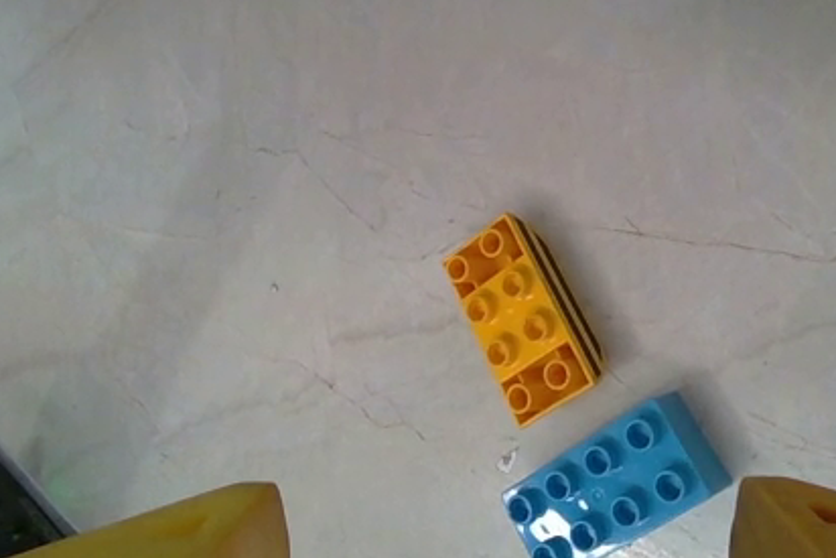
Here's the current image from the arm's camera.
the blue lego @ [650, 465] width estimate ... 3.1 centimetres
the blue lego @ [650, 465] maximum length ... 6.6 centimetres
camera depth of the blue lego @ [650, 465] ... 22.9 centimetres
